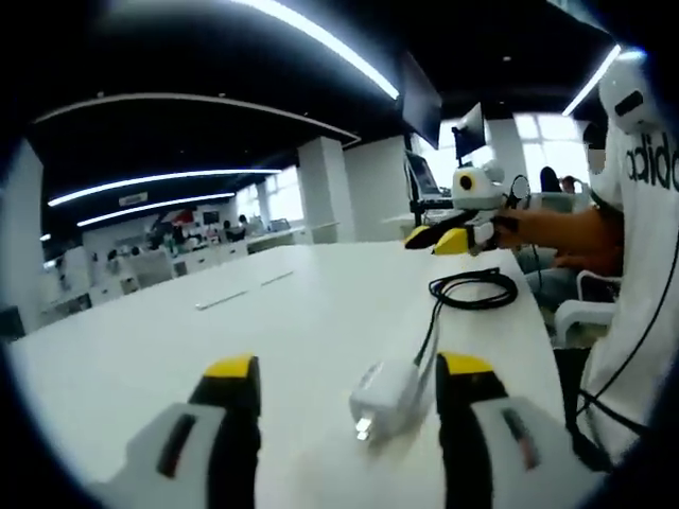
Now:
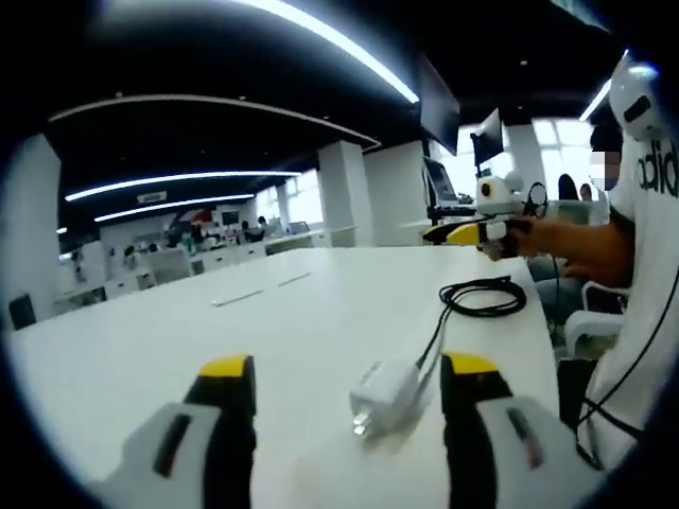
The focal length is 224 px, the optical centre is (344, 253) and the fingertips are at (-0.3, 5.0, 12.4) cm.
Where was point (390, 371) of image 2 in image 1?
[390, 373]
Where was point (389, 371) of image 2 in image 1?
[388, 373]
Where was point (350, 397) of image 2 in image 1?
[350, 402]
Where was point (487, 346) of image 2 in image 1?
[482, 340]
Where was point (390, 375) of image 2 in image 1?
[391, 377]
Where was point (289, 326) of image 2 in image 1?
[274, 327]
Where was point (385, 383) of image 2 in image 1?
[386, 385]
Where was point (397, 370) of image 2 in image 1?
[397, 371]
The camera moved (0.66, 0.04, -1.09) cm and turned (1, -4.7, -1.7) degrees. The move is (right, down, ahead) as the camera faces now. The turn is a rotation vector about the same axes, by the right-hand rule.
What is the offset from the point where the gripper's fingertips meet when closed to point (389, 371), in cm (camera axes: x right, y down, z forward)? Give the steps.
In image 1: (388, 373)
Lens distortion: large, but it has little effect on this depth
Without the rotation = (388, 373) rotated by (-1, 4.7, 1.7) degrees = (404, 382)
Disparity in x = 404 − 389 = 15 px
Pixels from centre = 404 − 344 = 60 px
Depth = (focal length × move right − pixels from centre × move ahead) / disparity = (224 × 0.66 − 60 × (-1.09)) / 15 = (147.84 − (-65.4)) / 15 = 213.24 / 15 = 14.2 cm
Right of the camera ≈ 3.2 cm
Down from the camera ≈ 8.4 cm
From the fingertips = (right, down, depth) − fingertips = (3.2, 8.4, 14.2) − (-0.3, 5.0, 12.4) = (3.5, 3.4, 1.8) cm
Would the fingertips close on that exact spot? no
